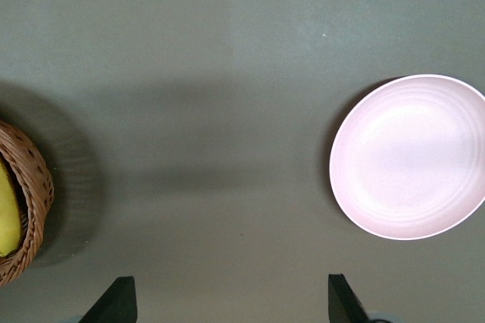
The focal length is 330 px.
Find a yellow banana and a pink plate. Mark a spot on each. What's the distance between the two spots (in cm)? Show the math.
Yellow banana: pixel (1, 219), depth ≈ 36.0 cm
Pink plate: pixel (417, 152), depth ≈ 39.0 cm
Difference across the image ≈ 48.3 cm
Depth difference = 39.0 − 36.0 = 3.0 cm
Straight-line distance = √(difference across the image² + depth difference²) = √(48.3² + 3.0²) = 48.4 cm
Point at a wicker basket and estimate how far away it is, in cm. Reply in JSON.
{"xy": [25, 161], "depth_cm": 33.6}
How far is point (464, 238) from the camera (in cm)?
42.6
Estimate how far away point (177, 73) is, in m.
0.37
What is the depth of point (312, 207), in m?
0.42
